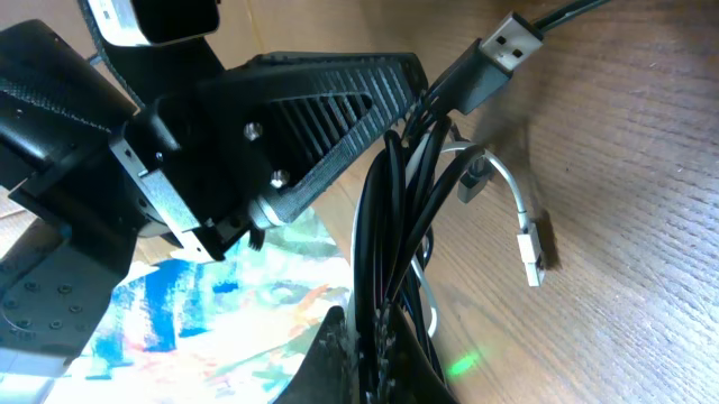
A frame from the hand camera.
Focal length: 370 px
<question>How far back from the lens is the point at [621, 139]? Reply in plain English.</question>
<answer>That's 112 mm.</answer>
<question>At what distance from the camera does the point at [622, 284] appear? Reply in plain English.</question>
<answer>It's about 131 mm away.</answer>
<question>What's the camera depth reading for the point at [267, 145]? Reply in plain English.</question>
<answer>Estimated at 138 mm.</answer>
